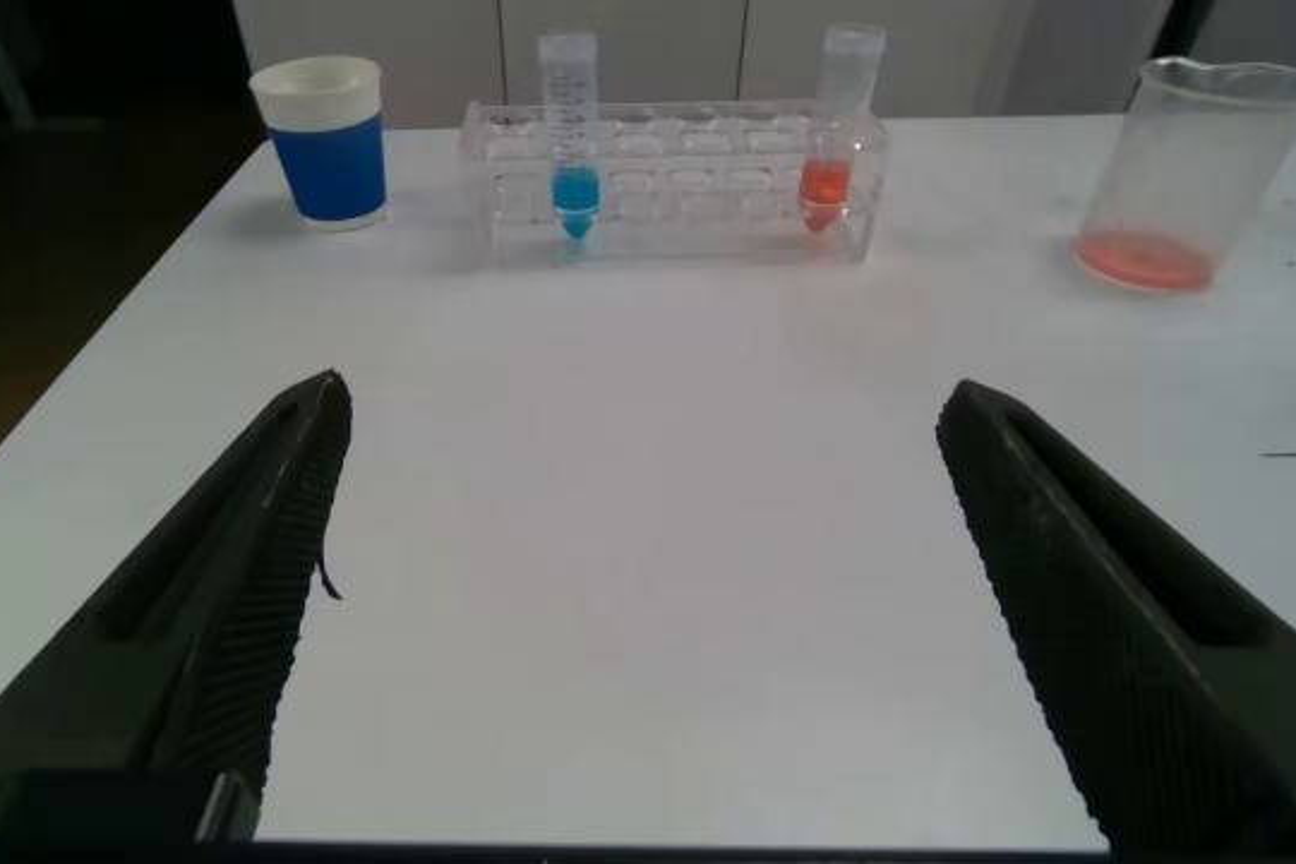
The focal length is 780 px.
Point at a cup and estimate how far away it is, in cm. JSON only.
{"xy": [332, 183], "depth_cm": 48.4}
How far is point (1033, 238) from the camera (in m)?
0.48
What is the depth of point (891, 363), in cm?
38.4
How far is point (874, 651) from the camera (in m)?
0.26
